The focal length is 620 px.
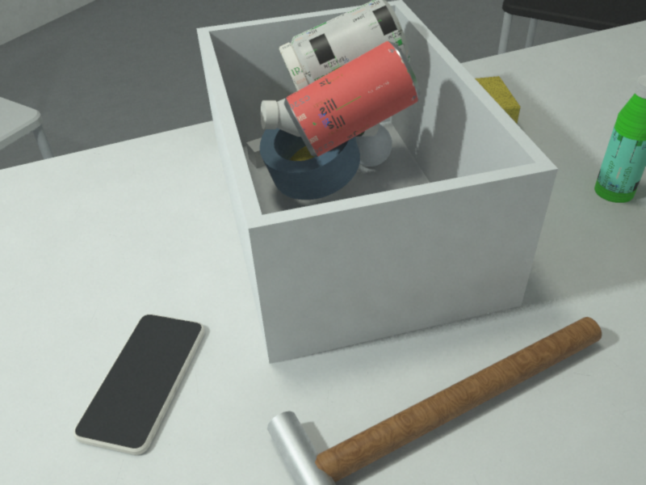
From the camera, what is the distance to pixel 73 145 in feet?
7.64

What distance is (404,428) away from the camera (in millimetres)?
506

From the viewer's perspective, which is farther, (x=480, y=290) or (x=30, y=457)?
(x=480, y=290)

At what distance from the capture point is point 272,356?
0.58 meters

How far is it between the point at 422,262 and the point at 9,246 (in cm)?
48.7

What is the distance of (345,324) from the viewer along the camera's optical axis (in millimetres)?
578

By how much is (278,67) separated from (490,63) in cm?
40.3

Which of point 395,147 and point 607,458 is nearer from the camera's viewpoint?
point 607,458

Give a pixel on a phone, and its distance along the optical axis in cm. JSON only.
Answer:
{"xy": [140, 385], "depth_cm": 56.5}

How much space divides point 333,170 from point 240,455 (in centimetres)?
32.6

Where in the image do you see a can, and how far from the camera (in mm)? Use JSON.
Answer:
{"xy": [353, 98], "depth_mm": 584}

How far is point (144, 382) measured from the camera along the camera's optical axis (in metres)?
0.57

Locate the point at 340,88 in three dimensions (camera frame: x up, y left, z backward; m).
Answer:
(0.145, -0.016, -0.585)

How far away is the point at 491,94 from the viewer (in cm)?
86.0

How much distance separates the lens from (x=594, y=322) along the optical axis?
1.894 feet

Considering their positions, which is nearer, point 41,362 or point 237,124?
point 41,362

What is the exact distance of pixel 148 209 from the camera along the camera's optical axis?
2.509 feet

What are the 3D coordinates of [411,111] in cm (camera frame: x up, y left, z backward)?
(16.7, -11.3, -79.5)

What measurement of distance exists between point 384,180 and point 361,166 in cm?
4.2
